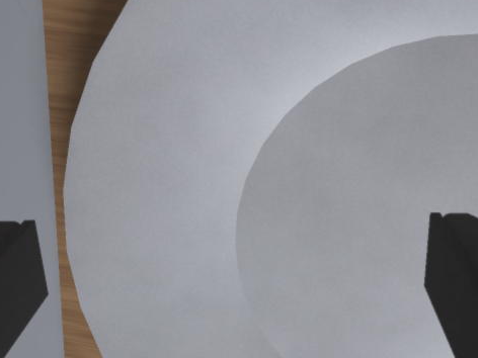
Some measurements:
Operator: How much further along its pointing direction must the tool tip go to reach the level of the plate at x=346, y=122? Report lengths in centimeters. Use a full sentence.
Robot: Ignoring sideways offset, the plate at x=346, y=122 is ahead of the fingertips along the gripper's axis by 5.3 cm.
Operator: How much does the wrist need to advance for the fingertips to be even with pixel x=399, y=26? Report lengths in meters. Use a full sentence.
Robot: Counting only the direction the gripper points, pixel x=399, y=26 is ahead of the jaw tips by 0.049 m.
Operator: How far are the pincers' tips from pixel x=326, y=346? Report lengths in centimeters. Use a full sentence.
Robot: The distance separating pixel x=326, y=346 from the fingertips is 9.1 cm.
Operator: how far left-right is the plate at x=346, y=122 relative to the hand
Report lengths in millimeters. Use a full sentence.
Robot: To be in line with the plate at x=346, y=122, the fingertips should slide 28 mm right.
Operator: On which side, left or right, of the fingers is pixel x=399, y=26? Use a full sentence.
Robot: Aligning the TCP with pixel x=399, y=26 requires a shift to the right.
